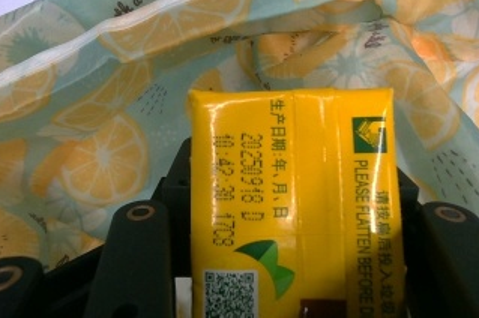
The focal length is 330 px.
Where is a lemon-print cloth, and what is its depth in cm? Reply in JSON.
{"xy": [59, 86], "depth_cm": 10.3}
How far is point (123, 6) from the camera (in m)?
0.114
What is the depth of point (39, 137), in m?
0.147
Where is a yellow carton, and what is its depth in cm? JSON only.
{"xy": [298, 245], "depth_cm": 6.7}
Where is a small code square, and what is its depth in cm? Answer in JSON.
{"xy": [228, 284], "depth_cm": 6.7}
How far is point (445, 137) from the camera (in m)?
0.104
